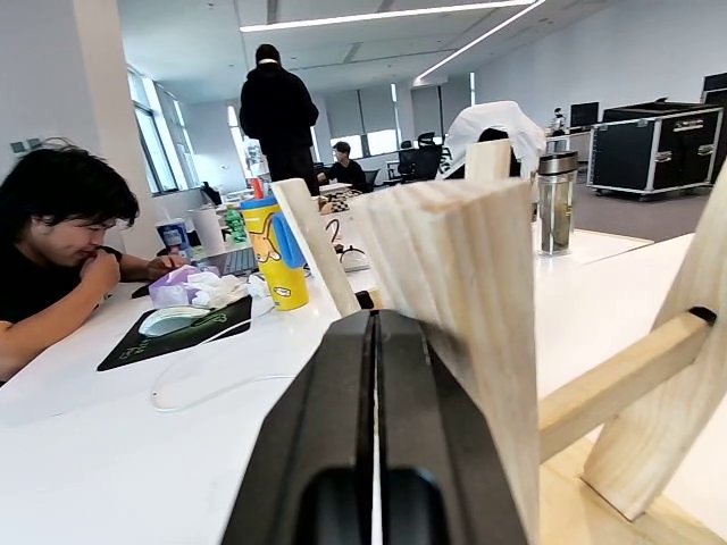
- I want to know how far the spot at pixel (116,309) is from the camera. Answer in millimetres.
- Its depth is about 843 millimetres.
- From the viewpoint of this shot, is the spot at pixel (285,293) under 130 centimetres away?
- yep
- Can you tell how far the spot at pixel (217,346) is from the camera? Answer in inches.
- 22 inches.
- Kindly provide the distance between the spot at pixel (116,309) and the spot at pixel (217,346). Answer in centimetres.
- The distance is about 47 centimetres.
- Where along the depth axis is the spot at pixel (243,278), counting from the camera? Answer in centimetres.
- I'd estimate 89 centimetres.
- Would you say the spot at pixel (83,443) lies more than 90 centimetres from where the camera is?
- nope
